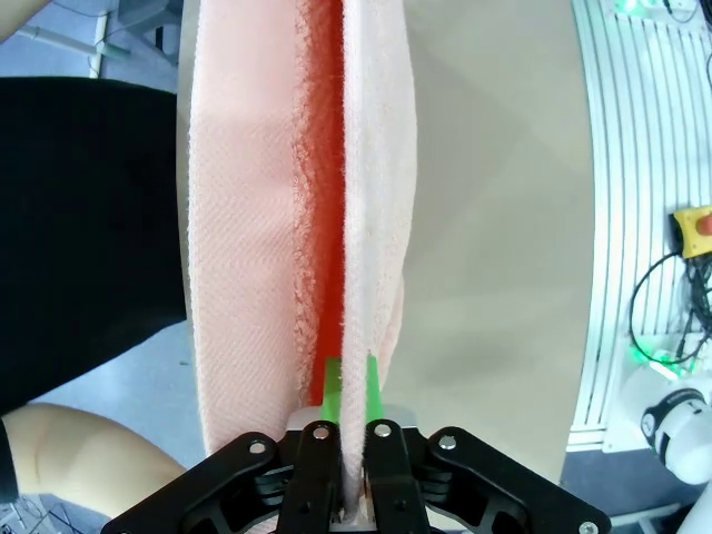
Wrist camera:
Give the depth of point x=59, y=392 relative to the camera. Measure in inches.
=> Its depth is about 76.7 inches.
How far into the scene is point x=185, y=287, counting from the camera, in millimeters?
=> Point x=185, y=287 sits about 626 millimeters away.
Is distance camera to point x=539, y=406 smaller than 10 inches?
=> No
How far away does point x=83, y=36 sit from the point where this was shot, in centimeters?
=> Roughly 151.9 centimeters.
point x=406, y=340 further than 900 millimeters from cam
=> No
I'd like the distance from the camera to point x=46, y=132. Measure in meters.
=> Somewhere near 0.338 meters.
